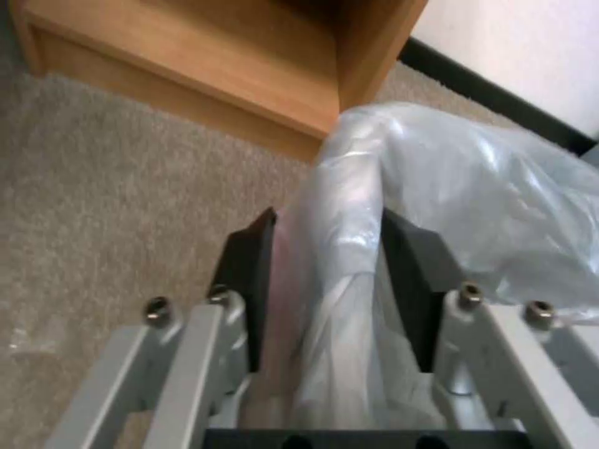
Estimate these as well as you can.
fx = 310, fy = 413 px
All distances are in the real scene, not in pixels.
[INFO] dist point (x=122, y=300) to point (x=206, y=256): 9 centimeters
[INFO] range point (x=299, y=159) to point (x=90, y=323): 30 centimeters
[INFO] larger camera distance point (x=241, y=34) or point (x=59, y=370): point (x=241, y=34)
[INFO] point (x=299, y=159) depth value: 46 centimeters
[INFO] point (x=59, y=370) to point (x=42, y=188) dist: 15 centimeters
[INFO] point (x=122, y=300) observed depth: 31 centimeters
